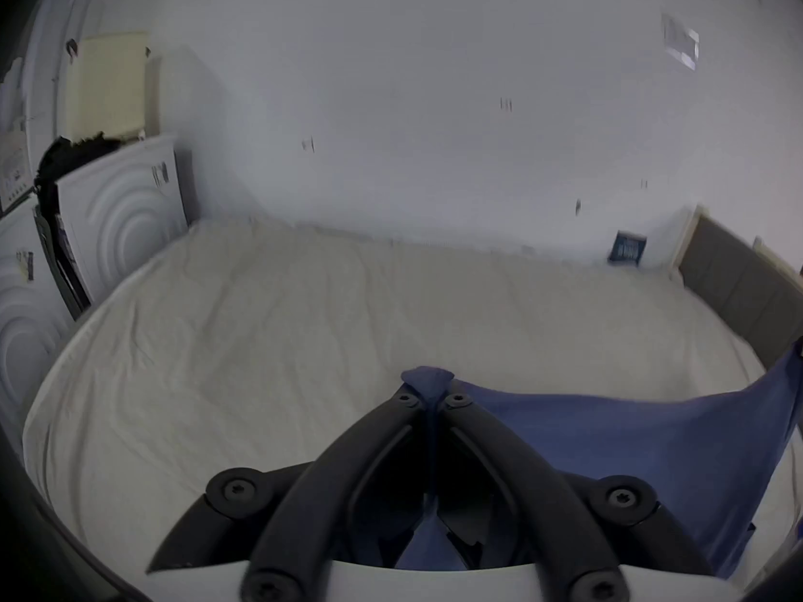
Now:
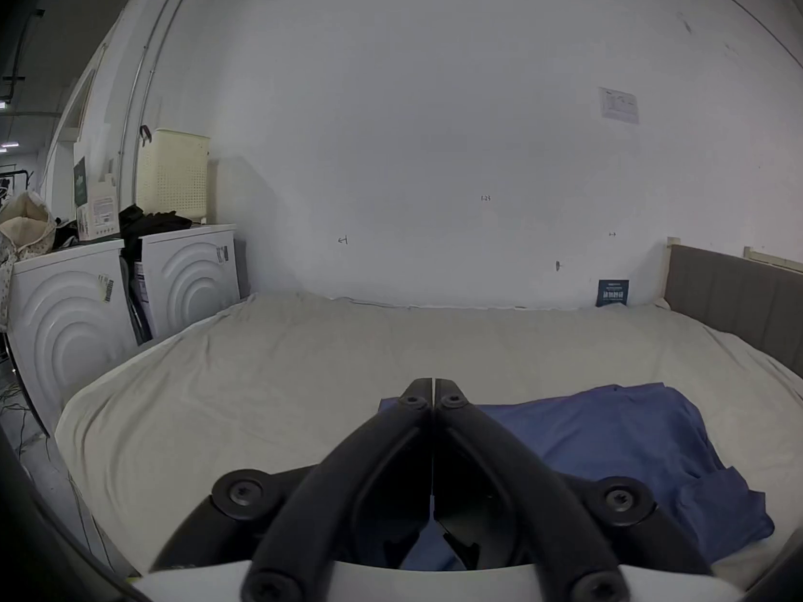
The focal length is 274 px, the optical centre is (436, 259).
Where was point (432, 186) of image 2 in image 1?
[434, 82]
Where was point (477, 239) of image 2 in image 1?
[486, 159]
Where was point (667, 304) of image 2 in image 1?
[681, 277]
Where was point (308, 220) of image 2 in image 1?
[265, 121]
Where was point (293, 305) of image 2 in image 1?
[242, 236]
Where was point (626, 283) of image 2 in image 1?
[643, 242]
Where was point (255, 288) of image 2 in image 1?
[203, 207]
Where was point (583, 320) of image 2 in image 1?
[598, 284]
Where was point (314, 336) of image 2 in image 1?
[261, 292]
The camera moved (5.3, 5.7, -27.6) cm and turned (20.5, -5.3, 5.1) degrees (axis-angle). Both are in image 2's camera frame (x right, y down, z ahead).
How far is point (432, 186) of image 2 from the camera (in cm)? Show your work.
In image 1: (434, 82)
Lens distortion: too large to triangulate
Depth ~ 116.0 cm
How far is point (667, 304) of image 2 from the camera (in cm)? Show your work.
In image 1: (681, 277)
Lens distortion: too large to triangulate
Depth ~ 97.6 cm
